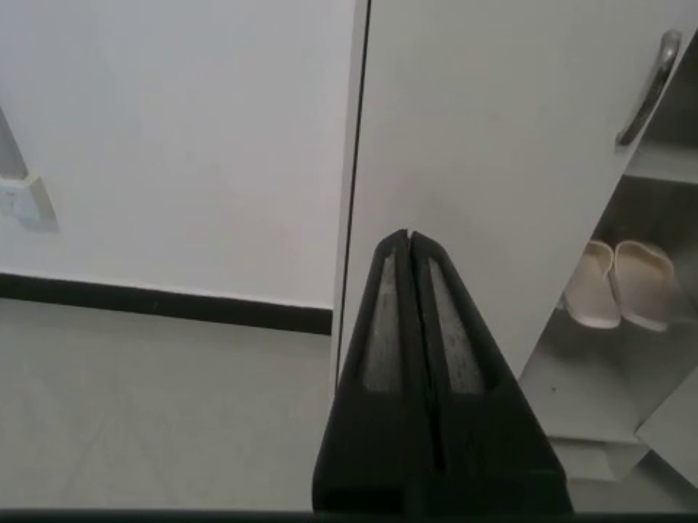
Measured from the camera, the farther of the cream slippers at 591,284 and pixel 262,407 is pixel 262,407.
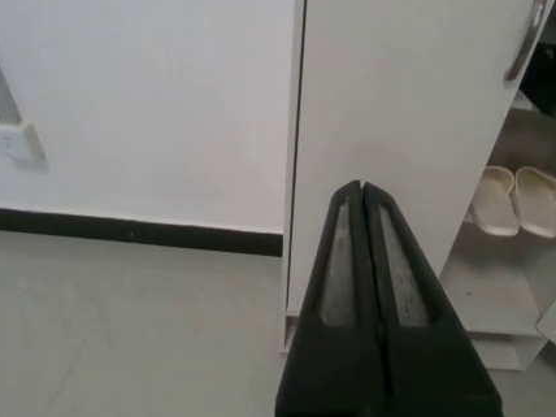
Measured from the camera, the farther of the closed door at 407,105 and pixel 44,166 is pixel 44,166.
